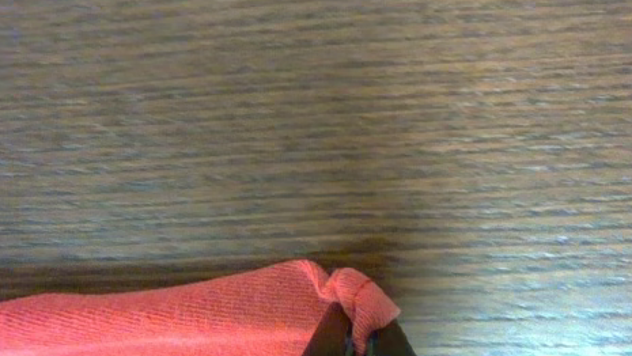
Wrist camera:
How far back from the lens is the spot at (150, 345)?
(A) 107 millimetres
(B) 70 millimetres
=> A
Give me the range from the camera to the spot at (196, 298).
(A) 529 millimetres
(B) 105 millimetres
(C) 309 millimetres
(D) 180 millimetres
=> B
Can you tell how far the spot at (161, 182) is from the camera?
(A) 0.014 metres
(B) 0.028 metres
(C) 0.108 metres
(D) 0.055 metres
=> C
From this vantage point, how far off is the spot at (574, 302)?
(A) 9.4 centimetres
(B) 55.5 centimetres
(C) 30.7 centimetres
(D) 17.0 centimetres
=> A
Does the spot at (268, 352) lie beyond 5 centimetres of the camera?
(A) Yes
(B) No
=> A
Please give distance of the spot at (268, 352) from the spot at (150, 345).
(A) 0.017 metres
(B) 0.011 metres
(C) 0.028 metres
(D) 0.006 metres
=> C
